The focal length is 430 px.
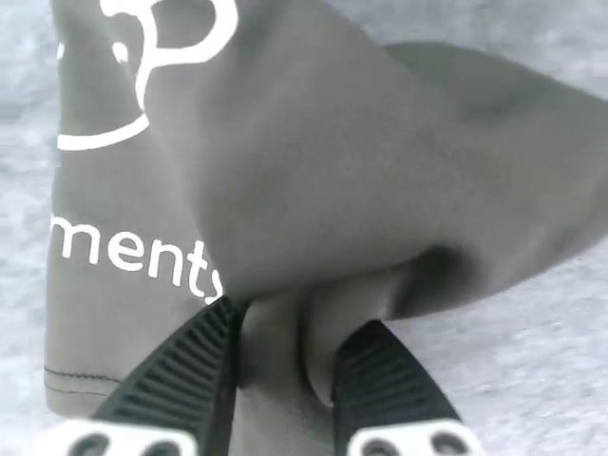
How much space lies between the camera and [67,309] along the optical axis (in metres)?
0.15

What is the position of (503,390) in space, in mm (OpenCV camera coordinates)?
(84, 72, 190)

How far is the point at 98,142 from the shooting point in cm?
13.9

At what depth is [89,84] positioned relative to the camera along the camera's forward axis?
0.434 ft

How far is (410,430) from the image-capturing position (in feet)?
0.25

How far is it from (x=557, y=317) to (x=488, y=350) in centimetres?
3.0

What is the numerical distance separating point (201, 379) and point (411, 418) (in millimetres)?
44

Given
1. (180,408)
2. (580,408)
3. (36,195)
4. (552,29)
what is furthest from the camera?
(580,408)

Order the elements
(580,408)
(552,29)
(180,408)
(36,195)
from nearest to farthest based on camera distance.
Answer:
(180,408) < (552,29) < (36,195) < (580,408)

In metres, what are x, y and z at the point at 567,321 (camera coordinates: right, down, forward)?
(0.104, 0.038, 0.176)

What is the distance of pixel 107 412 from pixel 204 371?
2.0 cm

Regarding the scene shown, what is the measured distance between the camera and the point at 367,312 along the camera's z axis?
114 mm

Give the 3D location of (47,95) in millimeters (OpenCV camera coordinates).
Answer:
(-91, -46, 148)

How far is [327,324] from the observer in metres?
0.11

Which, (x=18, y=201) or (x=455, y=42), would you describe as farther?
(x=18, y=201)

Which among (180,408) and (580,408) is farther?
(580,408)

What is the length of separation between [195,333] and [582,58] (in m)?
0.15

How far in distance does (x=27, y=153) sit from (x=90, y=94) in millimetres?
44

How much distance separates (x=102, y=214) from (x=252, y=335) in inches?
2.80

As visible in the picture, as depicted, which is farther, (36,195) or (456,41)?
(36,195)

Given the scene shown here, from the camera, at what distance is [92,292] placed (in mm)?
153

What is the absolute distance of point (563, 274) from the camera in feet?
0.55

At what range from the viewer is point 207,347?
10.1 cm
